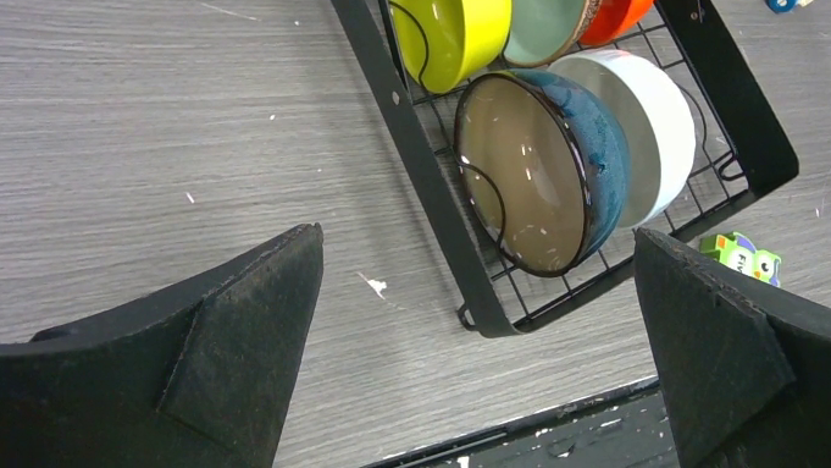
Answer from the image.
- I want to add a text label beside the green toy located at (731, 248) on its side facing the gripper. Should it go to the left or right of the green toy?
[1] left
[2] right
- [1]
- Suppose the picture is rotated 180 degrees. Which side of the gripper would the green toy then be on, right or left?
[1] right
[2] left
- [2]
- Which side edge of the image, right or left, would the dish rack located at (746, 161) reach if pushed sideways along the longest route out?
[1] left
[2] right
- [1]
